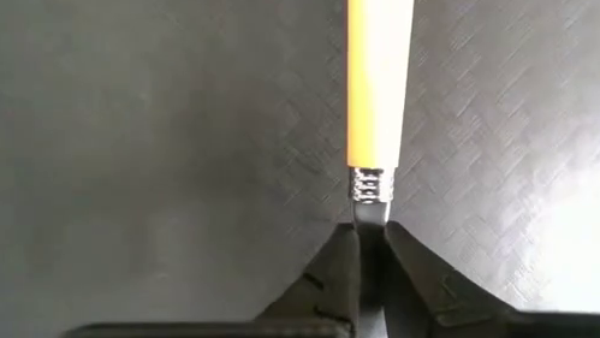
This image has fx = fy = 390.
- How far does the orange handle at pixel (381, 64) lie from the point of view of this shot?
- The depth is 0.090 m.
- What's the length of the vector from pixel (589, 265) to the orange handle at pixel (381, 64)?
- The distance is about 0.148 m.
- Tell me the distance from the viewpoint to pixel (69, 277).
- I'd say 0.128 m.
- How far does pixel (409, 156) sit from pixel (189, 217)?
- Straight line: 0.080 m.
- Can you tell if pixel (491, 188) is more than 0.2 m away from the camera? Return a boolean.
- false
